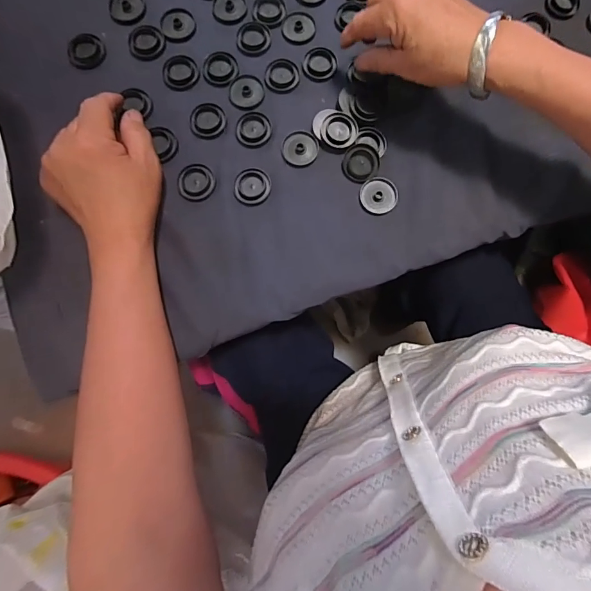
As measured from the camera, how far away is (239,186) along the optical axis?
376 millimetres

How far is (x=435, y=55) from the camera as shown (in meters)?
0.268

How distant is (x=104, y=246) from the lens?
1.133 ft

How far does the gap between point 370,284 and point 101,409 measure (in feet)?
0.729

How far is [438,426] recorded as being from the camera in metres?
0.255

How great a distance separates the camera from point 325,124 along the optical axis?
14.24 inches

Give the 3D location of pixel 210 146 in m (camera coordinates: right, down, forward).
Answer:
(-0.076, -0.139, 0.381)

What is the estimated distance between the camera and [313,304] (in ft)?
1.231

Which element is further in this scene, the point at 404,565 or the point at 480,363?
the point at 480,363

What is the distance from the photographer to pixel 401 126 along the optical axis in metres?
0.361

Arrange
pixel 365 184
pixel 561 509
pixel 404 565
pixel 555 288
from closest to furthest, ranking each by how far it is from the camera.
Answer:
pixel 561 509 → pixel 404 565 → pixel 365 184 → pixel 555 288

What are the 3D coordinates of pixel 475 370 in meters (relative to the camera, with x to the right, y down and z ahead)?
(0.119, 0.048, 0.266)

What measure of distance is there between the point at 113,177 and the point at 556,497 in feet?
1.140

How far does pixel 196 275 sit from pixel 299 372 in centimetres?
15.4

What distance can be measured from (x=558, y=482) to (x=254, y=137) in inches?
13.41

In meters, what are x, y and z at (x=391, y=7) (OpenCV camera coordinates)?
(0.069, -0.209, 0.268)

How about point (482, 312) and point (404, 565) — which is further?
point (482, 312)

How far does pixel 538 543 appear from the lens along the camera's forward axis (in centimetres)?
16.4

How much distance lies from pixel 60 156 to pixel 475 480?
13.81 inches

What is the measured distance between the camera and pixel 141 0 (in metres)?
0.396

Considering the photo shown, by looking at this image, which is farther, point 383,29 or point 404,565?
point 383,29

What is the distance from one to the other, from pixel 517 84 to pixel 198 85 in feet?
0.929

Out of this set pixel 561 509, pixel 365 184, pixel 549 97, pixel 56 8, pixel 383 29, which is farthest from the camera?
pixel 56 8
